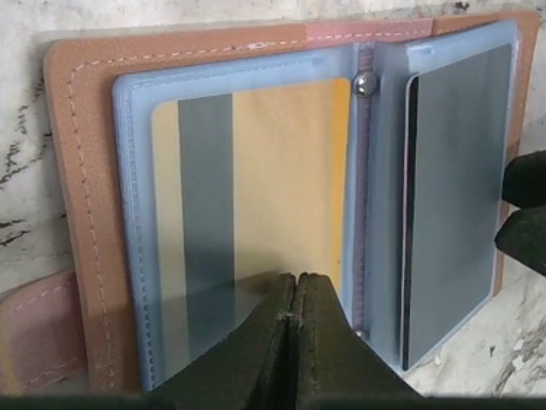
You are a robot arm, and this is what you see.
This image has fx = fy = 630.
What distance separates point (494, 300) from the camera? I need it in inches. 9.5 in
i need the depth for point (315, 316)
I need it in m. 0.112 m
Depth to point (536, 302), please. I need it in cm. 27.0 cm
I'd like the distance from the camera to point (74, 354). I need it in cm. 12.4 cm
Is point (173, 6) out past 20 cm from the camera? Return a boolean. false
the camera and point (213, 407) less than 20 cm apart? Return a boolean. true
